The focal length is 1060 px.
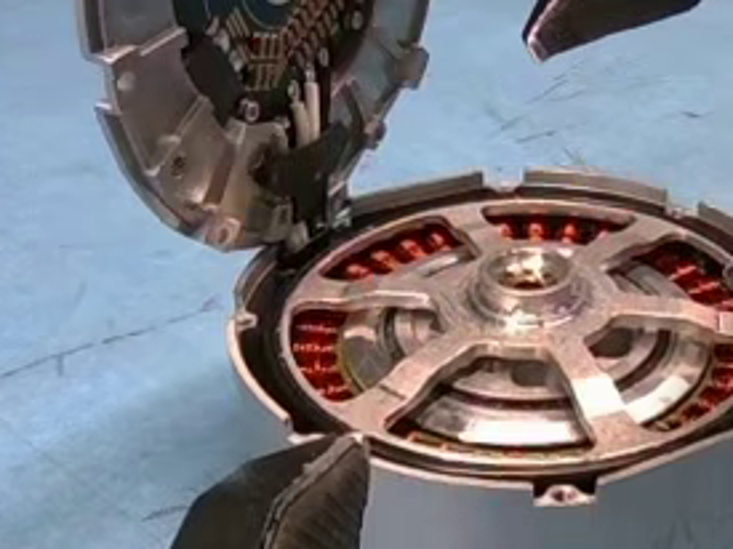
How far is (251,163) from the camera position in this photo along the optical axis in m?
0.179

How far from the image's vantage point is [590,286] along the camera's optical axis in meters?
0.167

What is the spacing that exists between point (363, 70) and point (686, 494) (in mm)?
102

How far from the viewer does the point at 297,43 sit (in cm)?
18.4

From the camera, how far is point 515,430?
0.142 meters

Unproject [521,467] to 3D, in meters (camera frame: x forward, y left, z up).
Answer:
(0.132, -0.020, -0.025)

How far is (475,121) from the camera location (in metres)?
0.317

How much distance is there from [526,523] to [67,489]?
0.289ft

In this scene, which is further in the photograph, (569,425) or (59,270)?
(59,270)

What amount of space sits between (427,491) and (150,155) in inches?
2.53

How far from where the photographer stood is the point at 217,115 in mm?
171

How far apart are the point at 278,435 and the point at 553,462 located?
0.135 feet

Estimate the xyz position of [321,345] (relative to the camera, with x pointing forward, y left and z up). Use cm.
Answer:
(16.5, 0.7, -1.1)

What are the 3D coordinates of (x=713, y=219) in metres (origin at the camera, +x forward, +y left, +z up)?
(0.185, -0.062, 0.010)

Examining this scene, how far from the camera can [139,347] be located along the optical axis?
220mm

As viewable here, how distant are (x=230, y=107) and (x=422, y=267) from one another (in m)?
0.040

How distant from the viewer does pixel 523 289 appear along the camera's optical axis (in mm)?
168

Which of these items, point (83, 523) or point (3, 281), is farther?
point (3, 281)

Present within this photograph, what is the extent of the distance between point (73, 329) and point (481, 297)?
0.099 metres

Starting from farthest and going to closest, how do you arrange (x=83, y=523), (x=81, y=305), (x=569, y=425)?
(x=81, y=305) → (x=83, y=523) → (x=569, y=425)

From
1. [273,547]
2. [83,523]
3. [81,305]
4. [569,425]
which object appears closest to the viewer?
[273,547]

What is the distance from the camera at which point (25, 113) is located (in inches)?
13.33

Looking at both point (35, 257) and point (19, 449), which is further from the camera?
point (35, 257)
